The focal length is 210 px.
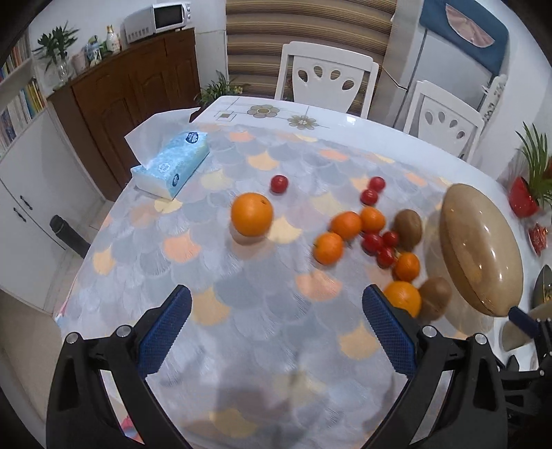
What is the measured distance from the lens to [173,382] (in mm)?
182

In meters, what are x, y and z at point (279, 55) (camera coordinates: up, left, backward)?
(1.404, -0.026, -1.314)

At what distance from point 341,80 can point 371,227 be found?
0.65 m

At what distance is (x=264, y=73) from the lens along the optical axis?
4.869 feet

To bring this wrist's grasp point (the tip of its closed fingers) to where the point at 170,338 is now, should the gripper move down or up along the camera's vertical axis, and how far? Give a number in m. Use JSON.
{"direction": "down", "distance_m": 0.017}

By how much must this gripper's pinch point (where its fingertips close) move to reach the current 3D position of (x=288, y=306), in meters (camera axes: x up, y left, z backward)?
(-0.061, -0.015, -0.116)

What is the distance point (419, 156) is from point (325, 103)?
425mm

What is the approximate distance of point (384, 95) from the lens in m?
1.03

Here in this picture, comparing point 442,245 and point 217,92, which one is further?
point 217,92

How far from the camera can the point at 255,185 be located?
347mm

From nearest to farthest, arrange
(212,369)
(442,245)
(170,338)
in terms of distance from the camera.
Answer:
(170,338) < (212,369) < (442,245)

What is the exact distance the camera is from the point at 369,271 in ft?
0.90

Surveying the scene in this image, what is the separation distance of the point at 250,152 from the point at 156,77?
4.191 ft

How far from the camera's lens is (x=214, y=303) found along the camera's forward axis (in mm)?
243

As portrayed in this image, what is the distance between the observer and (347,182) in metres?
0.36

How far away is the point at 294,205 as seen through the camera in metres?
0.33

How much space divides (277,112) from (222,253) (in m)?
0.43

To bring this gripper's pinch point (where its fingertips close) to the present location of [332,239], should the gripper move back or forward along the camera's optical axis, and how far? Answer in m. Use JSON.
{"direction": "forward", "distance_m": 0.129}

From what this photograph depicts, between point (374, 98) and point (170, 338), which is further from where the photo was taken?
point (374, 98)

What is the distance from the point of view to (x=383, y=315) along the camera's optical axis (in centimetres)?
8.4

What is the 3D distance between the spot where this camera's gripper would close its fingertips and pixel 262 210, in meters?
0.15

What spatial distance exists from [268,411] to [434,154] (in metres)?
0.71

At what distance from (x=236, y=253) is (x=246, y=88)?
1854 millimetres

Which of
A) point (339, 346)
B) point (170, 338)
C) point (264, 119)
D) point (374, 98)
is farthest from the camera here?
point (374, 98)

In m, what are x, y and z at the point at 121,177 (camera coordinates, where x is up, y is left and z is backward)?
(0.321, 0.988, -1.071)

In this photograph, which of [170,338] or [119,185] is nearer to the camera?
[170,338]

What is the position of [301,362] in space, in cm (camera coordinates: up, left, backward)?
(-15.4, -2.9, -20.9)
